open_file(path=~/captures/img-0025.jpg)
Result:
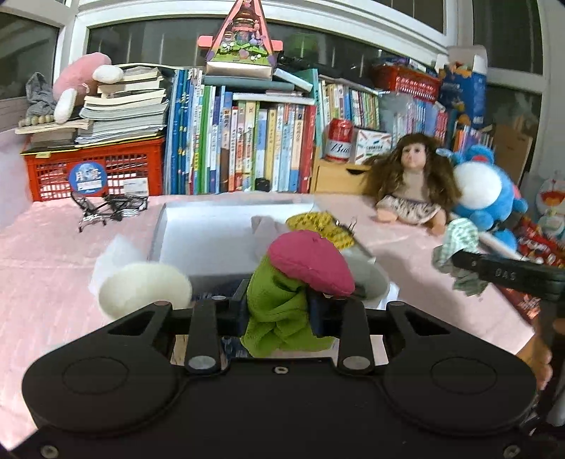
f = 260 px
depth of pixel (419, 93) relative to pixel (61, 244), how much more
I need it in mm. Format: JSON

{"value_mm": 345}

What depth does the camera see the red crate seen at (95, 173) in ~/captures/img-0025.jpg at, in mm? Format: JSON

{"value_mm": 476}

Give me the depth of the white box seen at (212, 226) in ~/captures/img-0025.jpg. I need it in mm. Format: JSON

{"value_mm": 447}

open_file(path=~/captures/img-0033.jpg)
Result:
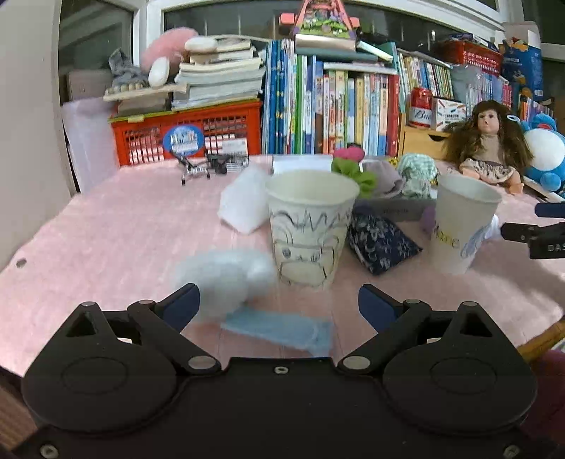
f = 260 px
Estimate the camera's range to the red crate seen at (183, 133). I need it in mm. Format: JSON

{"value_mm": 567}

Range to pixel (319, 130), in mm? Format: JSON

{"value_mm": 634}

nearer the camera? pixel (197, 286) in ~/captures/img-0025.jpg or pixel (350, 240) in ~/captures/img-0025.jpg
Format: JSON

{"value": "pixel (197, 286) in ~/captures/img-0025.jpg"}

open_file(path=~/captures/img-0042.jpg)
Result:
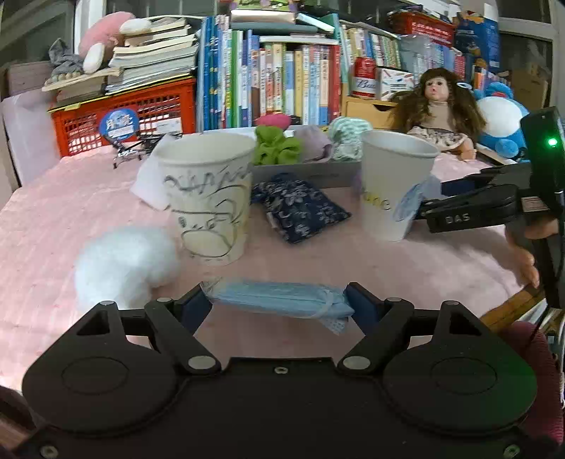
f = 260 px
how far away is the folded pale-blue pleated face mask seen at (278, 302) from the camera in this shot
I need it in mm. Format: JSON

{"value_mm": 124}

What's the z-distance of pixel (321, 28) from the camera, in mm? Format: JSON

{"value_mm": 522}

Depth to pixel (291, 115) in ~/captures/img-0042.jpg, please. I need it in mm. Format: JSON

{"value_mm": 648}

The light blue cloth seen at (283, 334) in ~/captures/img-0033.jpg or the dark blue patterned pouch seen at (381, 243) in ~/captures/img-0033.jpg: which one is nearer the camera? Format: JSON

{"value": "light blue cloth"}

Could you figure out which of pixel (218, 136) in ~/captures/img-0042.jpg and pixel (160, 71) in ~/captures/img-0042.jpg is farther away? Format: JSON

{"value": "pixel (160, 71) in ~/captures/img-0042.jpg"}

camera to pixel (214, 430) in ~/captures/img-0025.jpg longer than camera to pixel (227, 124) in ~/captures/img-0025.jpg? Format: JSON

{"value": false}

